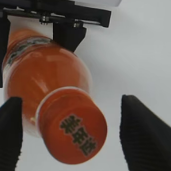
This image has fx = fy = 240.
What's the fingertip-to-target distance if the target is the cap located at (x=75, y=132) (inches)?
0.6 inches
